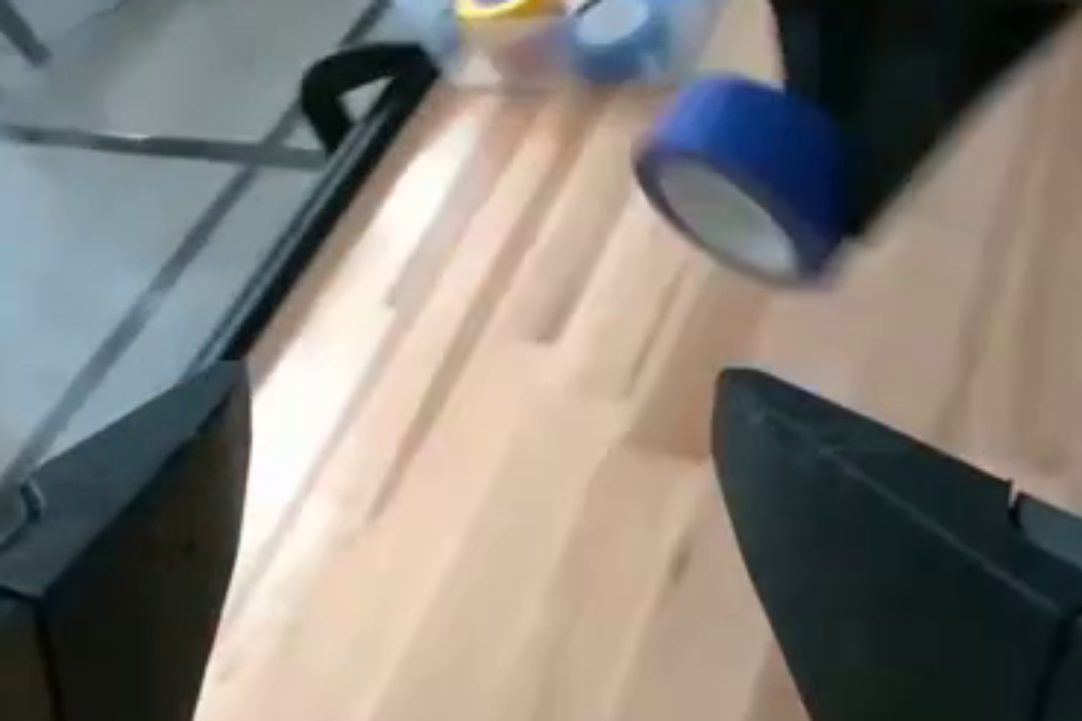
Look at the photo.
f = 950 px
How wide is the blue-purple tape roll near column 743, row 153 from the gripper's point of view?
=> The blue-purple tape roll near column 743, row 153 has a width of 2.1in.
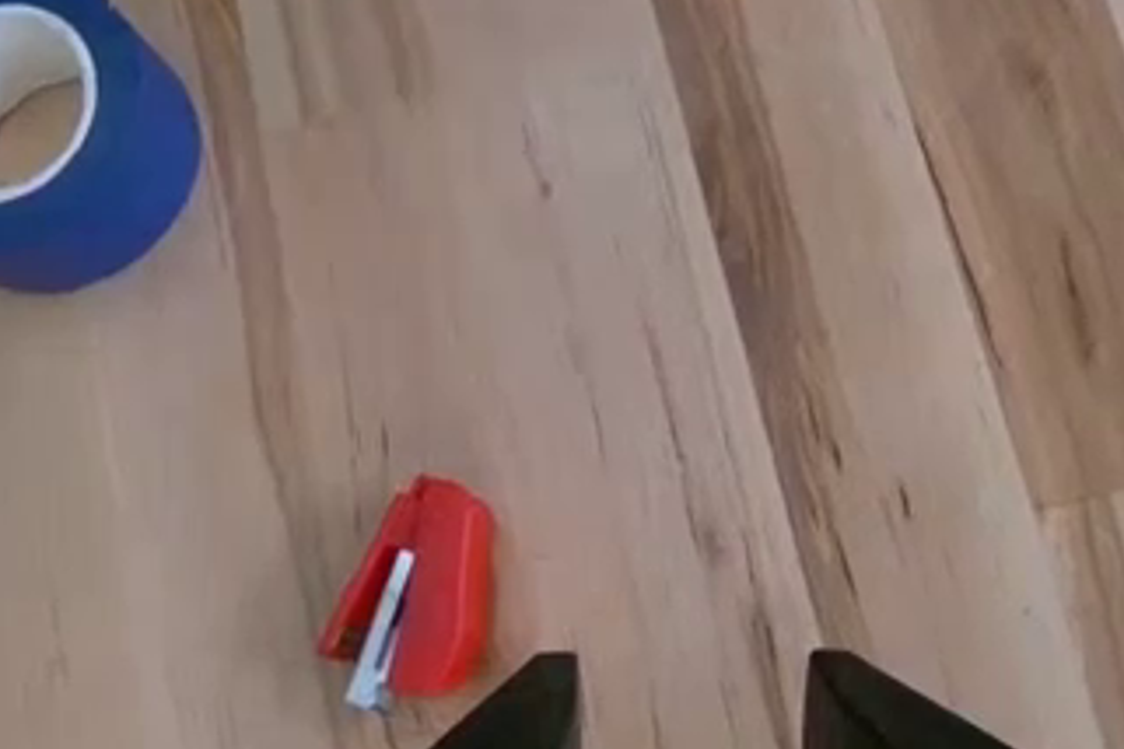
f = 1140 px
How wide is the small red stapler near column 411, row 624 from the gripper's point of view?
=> The small red stapler near column 411, row 624 has a width of 1.0in.
